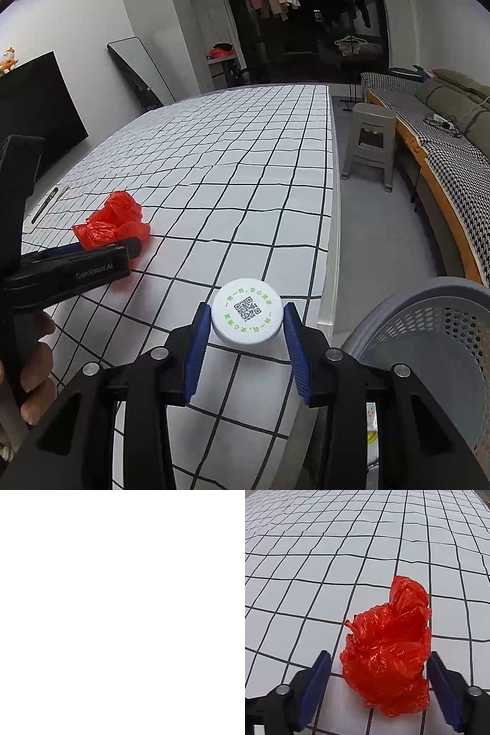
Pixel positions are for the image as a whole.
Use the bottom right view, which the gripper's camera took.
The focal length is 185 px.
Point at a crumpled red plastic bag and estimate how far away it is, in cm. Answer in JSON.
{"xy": [390, 646], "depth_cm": 8.5}
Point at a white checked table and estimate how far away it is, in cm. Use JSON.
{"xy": [349, 532], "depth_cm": 25.7}
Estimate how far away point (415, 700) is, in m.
0.095
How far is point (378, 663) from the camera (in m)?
0.079
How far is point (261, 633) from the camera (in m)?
0.158
